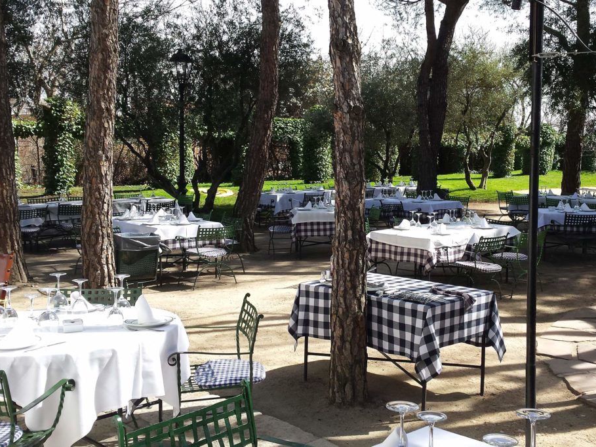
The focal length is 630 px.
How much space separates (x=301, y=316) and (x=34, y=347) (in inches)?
90.0

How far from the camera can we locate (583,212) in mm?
11886

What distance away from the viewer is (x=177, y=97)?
1565 centimetres

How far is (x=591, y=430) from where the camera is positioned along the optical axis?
4.27 metres

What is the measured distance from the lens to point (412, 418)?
176 inches

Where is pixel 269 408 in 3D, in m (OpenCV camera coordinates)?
(-0.22, 1.39, 4.74)

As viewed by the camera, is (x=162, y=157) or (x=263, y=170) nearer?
(x=263, y=170)

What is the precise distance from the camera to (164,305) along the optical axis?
26.5 ft

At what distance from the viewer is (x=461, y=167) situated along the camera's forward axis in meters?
33.6

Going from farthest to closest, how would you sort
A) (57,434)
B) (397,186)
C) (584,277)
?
(397,186) → (584,277) → (57,434)

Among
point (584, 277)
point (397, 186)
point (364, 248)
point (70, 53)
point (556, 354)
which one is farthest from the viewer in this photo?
point (397, 186)

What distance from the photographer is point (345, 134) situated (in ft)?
14.6

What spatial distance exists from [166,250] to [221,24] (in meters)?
7.71

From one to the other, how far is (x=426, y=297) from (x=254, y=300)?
3913 mm

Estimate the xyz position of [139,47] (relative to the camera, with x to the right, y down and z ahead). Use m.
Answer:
(-3.72, -4.15, 14.95)

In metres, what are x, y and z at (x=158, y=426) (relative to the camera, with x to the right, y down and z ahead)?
(-0.53, 0.77, 2.42)

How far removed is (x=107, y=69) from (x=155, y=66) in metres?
8.91

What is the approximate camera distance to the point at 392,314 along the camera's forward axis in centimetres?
467

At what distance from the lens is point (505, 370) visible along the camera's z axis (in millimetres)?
5502

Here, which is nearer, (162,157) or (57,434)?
(57,434)

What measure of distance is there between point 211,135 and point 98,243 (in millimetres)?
10830

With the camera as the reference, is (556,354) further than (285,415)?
Yes

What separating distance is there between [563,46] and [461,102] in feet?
22.9
